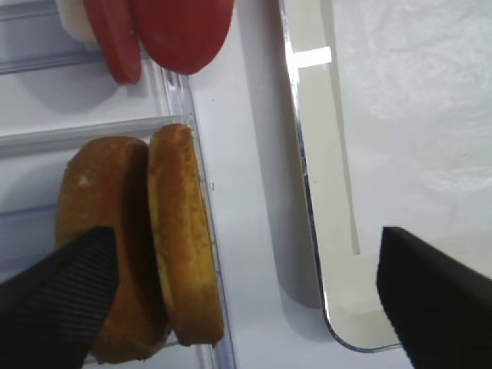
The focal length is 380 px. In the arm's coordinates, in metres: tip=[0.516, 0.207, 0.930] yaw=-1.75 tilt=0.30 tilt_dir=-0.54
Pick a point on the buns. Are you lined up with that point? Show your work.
Buns: pixel (181, 246)
Going straight down, the gripper lands at: (227, 194)
Offset right in the picture ~ -0.022 m
Offset up in the picture ~ 0.002 m
Picture right, in the arm's axes = (cos(yaw), sin(yaw)) = (cos(-1.75), sin(-1.75)) = (-0.178, -0.984)
Picture up, in the arm's axes = (-sin(yaw), cos(yaw)) = (0.984, -0.178)
Move = offset right * picture right + offset up * picture up = -0.022 * (-0.178, -0.984) + 0.002 * (0.984, -0.178) = (0.006, 0.021) m
Target = tip + move = (0.516, 0.207) + (0.006, 0.021) = (0.522, 0.228) m
Length of the move = sqrt(0.006**2 + 0.021**2) = 0.022 m
Lined up (within 0.02 m)? 0.022 >= 0.02, so no
